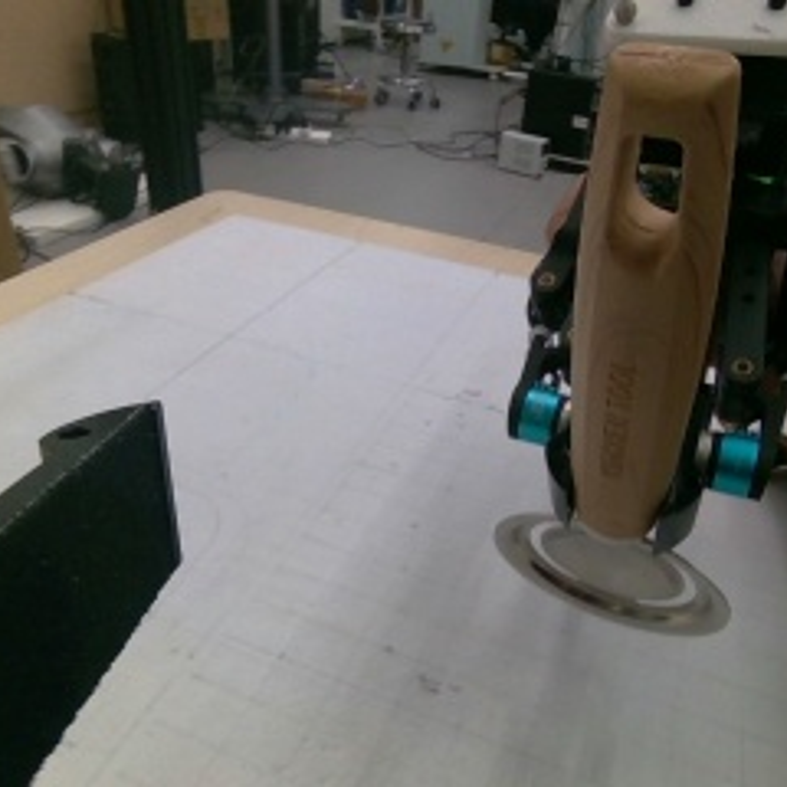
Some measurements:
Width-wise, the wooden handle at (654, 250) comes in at 2.5 centimetres.
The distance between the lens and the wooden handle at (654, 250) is 12.7 centimetres.
